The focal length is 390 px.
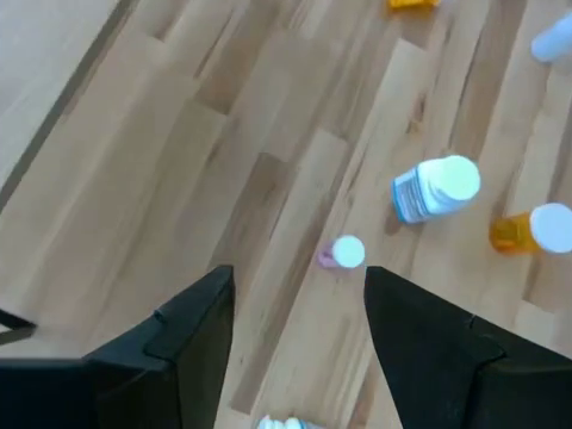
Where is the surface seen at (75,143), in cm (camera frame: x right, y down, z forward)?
(-19.8, -6.7, 35.5)

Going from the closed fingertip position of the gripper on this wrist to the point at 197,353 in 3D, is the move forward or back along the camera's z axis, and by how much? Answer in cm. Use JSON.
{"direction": "back", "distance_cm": 4.2}

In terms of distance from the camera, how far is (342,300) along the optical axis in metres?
0.372

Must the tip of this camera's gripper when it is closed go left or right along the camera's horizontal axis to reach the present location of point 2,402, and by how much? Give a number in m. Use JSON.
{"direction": "left", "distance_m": 0.032}

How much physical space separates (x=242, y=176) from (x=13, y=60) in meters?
0.206

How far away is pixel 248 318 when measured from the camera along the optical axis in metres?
0.353

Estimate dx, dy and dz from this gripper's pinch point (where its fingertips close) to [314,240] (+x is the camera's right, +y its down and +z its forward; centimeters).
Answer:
(2.1, 0.5, 26.9)

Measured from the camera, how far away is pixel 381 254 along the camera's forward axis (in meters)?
0.388

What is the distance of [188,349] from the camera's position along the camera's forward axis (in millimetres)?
63

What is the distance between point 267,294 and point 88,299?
159 millimetres

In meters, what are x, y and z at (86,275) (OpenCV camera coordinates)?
(-0.177, 0.055, 0.334)

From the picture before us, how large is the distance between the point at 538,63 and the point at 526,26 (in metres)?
0.050

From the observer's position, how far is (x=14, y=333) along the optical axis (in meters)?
0.283

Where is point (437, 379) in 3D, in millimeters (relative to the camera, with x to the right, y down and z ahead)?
(27, 30, 70)

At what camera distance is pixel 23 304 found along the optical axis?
32.0 cm

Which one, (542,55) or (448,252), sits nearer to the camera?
(448,252)

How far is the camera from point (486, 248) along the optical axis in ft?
1.347

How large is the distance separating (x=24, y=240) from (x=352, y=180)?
311 millimetres

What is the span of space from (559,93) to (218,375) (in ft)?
1.779

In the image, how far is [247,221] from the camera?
37.0 cm

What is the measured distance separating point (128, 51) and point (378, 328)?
15.31 inches

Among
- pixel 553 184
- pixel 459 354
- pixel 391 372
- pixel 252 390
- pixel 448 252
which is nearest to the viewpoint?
pixel 459 354

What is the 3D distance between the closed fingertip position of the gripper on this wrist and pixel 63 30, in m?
0.217

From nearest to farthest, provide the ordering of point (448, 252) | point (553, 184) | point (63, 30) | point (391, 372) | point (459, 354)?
point (459, 354)
point (391, 372)
point (63, 30)
point (448, 252)
point (553, 184)

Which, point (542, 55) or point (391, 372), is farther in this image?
point (542, 55)

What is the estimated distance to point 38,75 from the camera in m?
0.213

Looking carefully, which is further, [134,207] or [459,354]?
[134,207]
